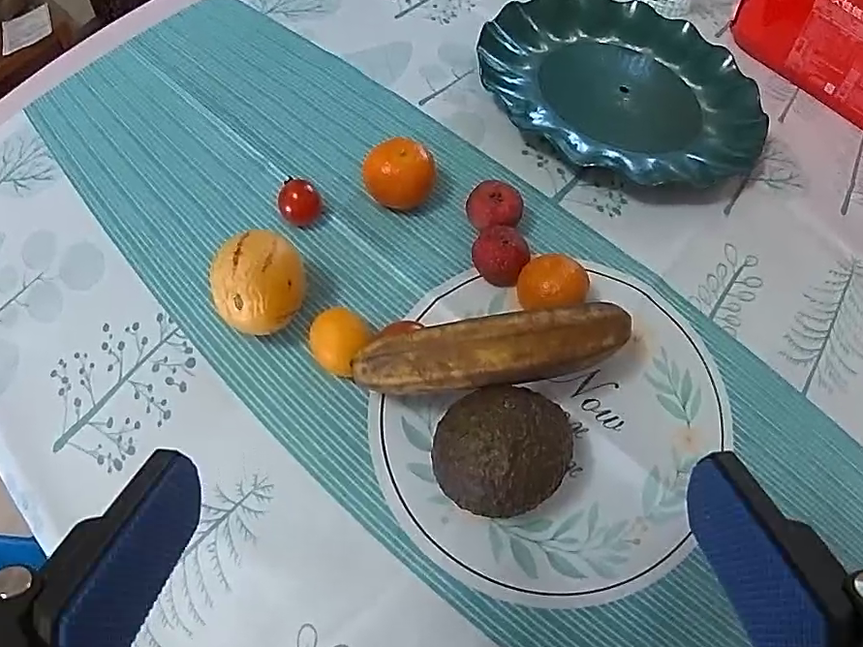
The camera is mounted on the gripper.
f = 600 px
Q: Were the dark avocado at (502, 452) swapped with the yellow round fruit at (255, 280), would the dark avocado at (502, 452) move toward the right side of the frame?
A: no
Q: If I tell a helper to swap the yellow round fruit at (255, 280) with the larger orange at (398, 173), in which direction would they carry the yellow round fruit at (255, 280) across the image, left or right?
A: right
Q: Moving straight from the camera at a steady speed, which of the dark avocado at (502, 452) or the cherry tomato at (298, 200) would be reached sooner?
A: the dark avocado
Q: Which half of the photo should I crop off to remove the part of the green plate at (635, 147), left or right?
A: right
